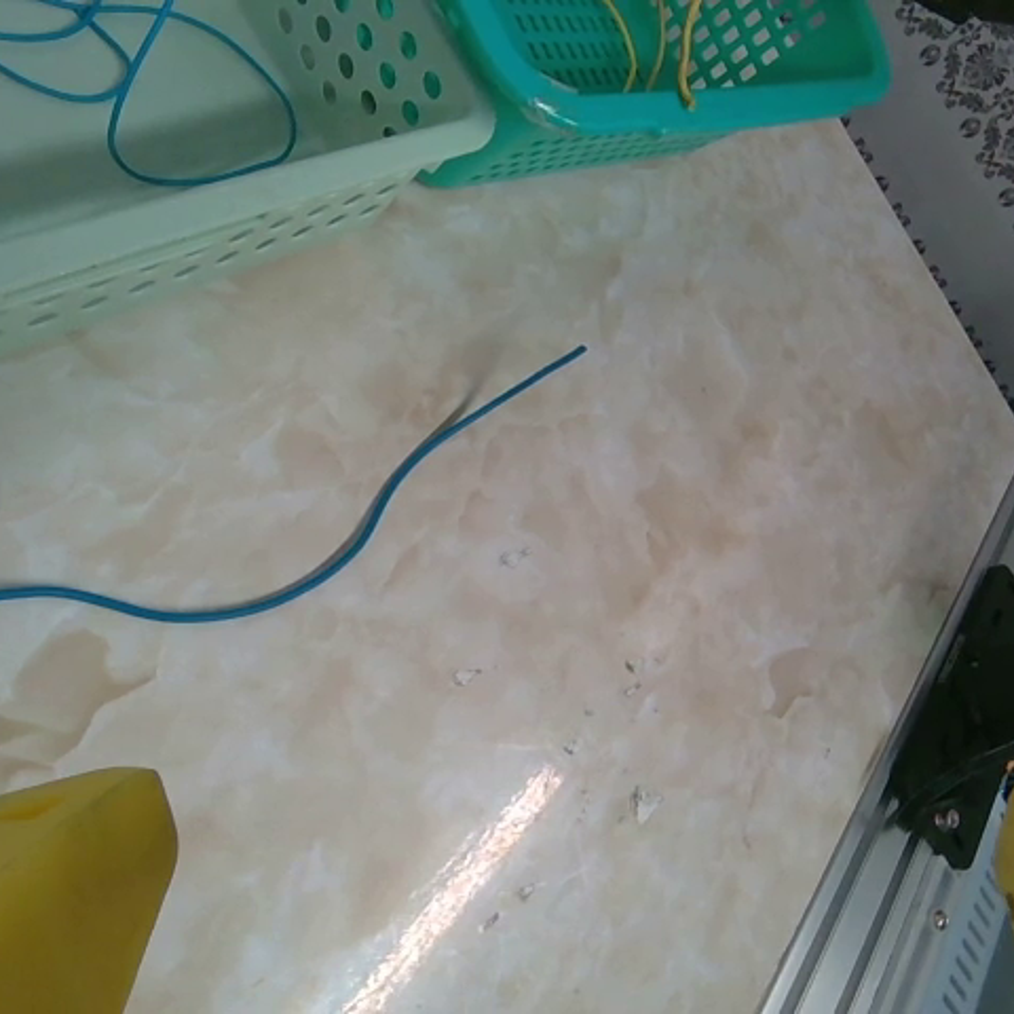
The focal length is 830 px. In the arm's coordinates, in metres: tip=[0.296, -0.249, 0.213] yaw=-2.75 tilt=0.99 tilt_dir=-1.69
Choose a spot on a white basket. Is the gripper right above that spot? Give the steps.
White basket: pixel (41, 241)
Where the gripper would land: (184, 817)
Gap right in the picture ≈ -0.068 m
Gap up in the picture ≈ 0.118 m
Picture right, in the arm's axes = (cos(yaw), sin(yaw)) = (cos(-2.75), sin(-2.75)) = (-0.924, -0.382)
Picture up, in the arm's axes = (-sin(yaw), cos(yaw)) = (0.382, -0.924)
Move = gap right × picture right + gap up × picture up = -0.068 × (-0.924, -0.382) + 0.118 × (0.382, -0.924) = (0.108, -0.083) m
Goal = tip + move = (0.296, -0.249) + (0.108, -0.083) = (0.404, -0.332) m
Length of the move = √(0.108² + (-0.083)²) = 0.136 m
Lined up (within 0.02 m)? 0.136 ≥ 0.02, so no
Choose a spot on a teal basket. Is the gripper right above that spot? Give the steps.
Teal basket: pixel (774, 62)
Where the gripper would land: (184, 817)
Gap right in the picture ≈ 0.209 m
Gap up in the picture ≈ 0.370 m
Picture right, in the arm's axes = (cos(yaw), sin(yaw)) = (cos(-2.75), sin(-2.75)) = (-0.924, -0.382)
Picture up, in the arm's axes = (-sin(yaw), cos(yaw)) = (0.382, -0.924)
Move = gap right × picture right + gap up × picture up = 0.209 × (-0.924, -0.382) + 0.370 × (0.382, -0.924) = (-0.052, -0.422) m
Goal = tip + move = (0.296, -0.249) + (-0.052, -0.422) = (0.244, -0.671) m
Length of the move = √((-0.052)² + (-0.422)²) = 0.425 m
Lined up (within 0.02 m)? 0.425 ≥ 0.02, so no
